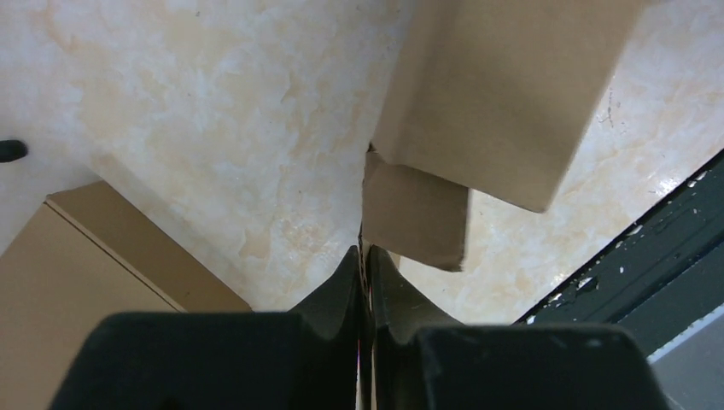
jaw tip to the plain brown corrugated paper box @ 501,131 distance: 7.0 centimetres.
